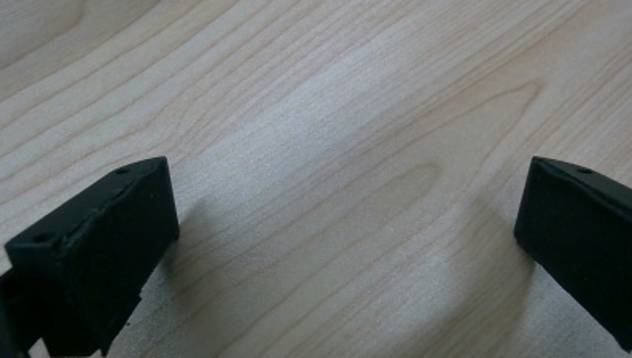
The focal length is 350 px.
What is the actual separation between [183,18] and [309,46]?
0.048m

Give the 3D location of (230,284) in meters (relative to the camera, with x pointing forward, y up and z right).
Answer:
(0.093, -0.028, -0.023)

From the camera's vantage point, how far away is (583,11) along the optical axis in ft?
0.416

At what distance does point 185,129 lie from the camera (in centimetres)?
10.9

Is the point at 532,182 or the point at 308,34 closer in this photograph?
the point at 532,182

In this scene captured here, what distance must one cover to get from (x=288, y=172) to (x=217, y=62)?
4.8 cm

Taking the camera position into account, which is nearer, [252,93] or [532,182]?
[532,182]

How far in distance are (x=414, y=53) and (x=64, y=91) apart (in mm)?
119

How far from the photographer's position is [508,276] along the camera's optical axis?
0.093 meters

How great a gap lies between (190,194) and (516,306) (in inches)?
3.74

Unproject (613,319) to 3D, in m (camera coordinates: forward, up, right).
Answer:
(0.063, -0.026, 0.055)

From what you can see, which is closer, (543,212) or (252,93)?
(543,212)

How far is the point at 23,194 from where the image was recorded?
102mm

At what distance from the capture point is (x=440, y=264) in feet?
0.308

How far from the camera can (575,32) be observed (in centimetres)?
12.3

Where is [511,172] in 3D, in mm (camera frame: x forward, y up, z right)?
(104, 2, 60)

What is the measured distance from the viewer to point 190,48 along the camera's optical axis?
121mm

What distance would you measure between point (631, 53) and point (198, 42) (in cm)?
15.3

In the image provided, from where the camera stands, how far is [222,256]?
0.095 meters

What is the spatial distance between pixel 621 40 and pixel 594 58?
1.4 cm

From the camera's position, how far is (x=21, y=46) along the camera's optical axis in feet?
0.398
